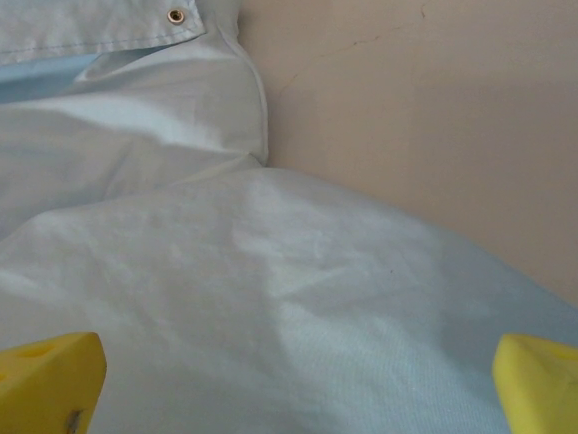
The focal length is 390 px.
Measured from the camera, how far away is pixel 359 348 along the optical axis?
0.442ft

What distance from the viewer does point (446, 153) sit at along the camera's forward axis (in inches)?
8.53

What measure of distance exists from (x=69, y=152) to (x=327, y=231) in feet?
0.50

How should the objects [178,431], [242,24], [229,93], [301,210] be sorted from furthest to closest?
1. [242,24]
2. [229,93]
3. [301,210]
4. [178,431]

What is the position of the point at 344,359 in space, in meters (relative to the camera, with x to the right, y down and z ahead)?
(0.019, 0.049, 0.135)

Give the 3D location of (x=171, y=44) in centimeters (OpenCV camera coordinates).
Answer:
(-8.0, -11.8, 26.7)

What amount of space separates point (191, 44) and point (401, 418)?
24.5cm

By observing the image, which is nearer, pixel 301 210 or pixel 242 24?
pixel 301 210

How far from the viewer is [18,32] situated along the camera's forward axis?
0.750 ft

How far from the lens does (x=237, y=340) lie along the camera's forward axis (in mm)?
146

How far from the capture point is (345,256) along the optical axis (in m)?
0.16

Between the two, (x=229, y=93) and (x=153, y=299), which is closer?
(x=153, y=299)

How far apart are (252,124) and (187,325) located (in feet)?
0.37

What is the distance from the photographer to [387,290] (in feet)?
0.48

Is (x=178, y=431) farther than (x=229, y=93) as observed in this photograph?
No

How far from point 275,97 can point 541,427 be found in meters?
0.24

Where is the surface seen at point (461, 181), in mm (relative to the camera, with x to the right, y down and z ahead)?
(90, -19, 203)

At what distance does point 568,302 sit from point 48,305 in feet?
0.66

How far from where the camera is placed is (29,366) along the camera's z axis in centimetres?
7.5

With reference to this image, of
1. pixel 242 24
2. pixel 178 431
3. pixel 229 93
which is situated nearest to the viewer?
pixel 178 431

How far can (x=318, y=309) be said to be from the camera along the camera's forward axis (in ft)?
0.48

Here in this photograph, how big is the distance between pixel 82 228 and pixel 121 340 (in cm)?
5.8

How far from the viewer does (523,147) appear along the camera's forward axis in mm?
211
